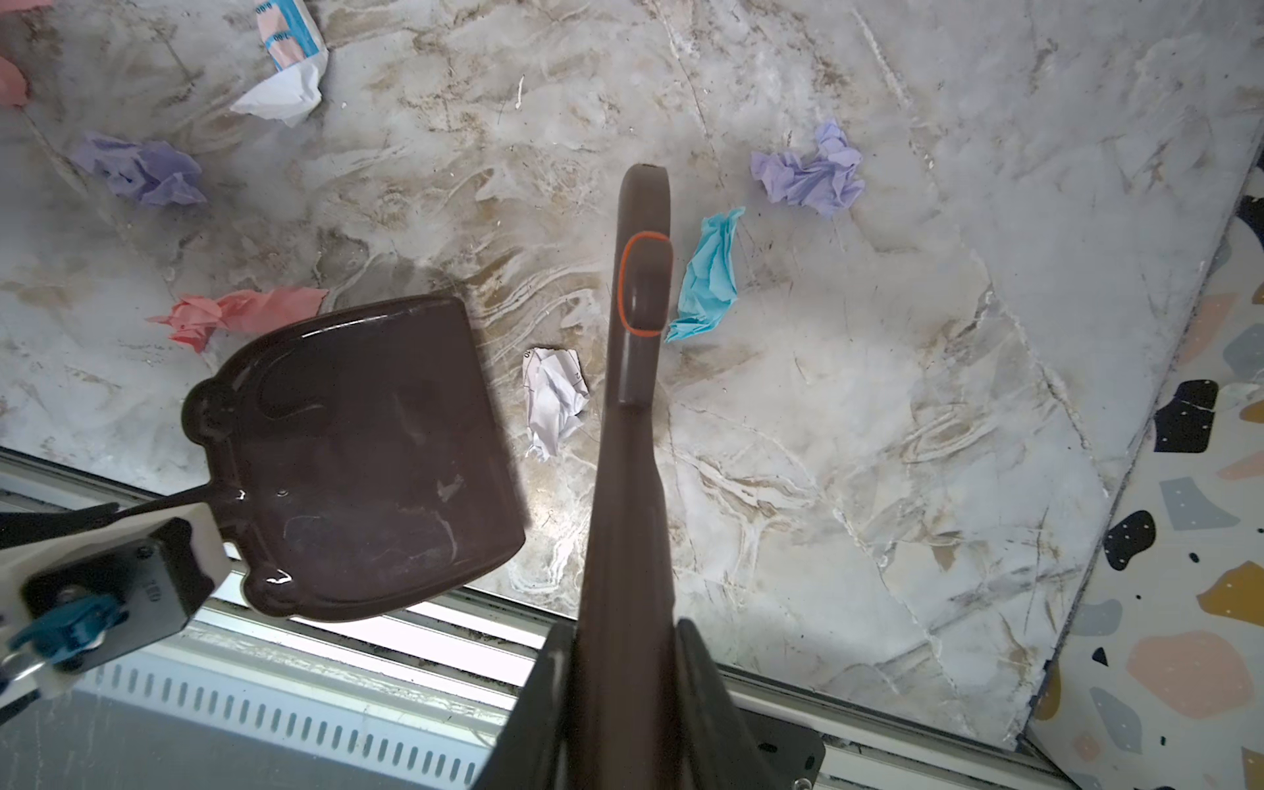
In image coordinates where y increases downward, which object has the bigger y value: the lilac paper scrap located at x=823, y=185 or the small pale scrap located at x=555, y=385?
The small pale scrap
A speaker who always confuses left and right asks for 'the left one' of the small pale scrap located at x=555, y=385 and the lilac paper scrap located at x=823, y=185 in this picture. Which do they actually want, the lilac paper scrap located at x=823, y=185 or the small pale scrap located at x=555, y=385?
The lilac paper scrap
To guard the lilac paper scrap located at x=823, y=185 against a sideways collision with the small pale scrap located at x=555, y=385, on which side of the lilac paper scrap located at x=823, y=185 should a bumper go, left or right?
Left
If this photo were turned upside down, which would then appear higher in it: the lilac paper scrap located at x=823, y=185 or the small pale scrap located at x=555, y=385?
The small pale scrap
